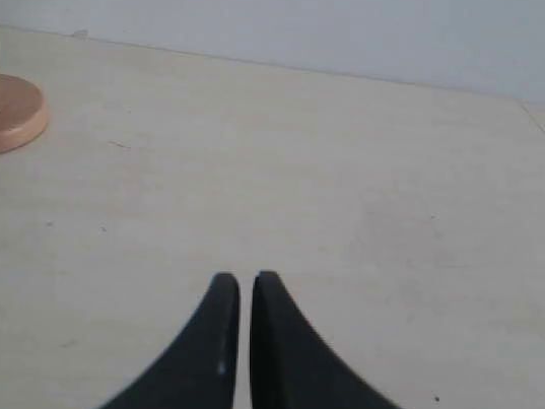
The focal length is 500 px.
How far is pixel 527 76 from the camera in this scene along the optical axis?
655 millimetres

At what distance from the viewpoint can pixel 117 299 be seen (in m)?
0.32

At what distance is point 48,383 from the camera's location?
0.900ft

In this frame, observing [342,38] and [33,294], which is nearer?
[33,294]

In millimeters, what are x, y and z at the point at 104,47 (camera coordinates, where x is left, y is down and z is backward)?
(216, -201, -625)

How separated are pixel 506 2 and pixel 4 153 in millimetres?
567

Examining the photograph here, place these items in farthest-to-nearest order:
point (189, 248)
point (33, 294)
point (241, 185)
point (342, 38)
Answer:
point (342, 38), point (241, 185), point (189, 248), point (33, 294)

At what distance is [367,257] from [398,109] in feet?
0.91

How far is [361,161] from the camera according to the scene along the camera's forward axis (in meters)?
0.50

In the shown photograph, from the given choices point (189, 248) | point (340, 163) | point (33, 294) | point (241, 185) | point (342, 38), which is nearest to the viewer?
point (33, 294)

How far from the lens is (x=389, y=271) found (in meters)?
0.39

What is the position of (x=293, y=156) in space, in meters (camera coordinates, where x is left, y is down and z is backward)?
(-0.021, -0.047, -0.491)

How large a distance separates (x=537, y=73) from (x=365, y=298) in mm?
463

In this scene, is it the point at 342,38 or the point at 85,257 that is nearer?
the point at 85,257

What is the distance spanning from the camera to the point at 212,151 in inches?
18.69

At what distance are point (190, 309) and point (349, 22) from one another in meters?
0.43

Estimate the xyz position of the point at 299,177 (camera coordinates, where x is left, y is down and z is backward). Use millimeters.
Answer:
(-25, -26, -464)

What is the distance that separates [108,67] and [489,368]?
1.617 ft

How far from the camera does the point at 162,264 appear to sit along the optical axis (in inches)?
13.94

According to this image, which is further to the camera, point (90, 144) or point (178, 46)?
point (178, 46)

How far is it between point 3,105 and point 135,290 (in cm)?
24.1

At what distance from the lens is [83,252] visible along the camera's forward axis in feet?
1.15

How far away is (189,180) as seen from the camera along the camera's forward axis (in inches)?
17.13
